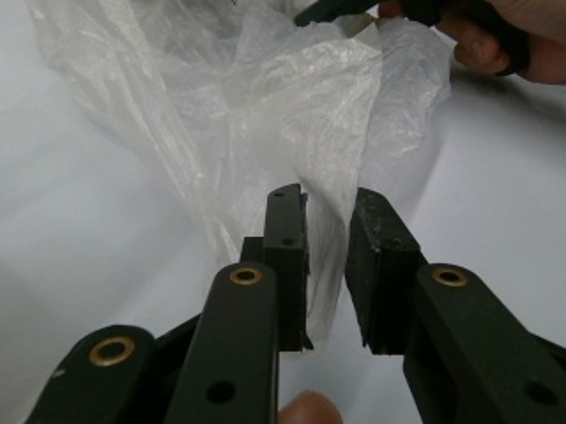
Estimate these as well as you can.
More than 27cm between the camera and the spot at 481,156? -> no
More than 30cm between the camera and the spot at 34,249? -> no
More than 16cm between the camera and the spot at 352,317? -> no
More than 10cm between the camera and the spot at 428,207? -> yes
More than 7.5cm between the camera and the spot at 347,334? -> yes
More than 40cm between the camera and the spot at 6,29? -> no
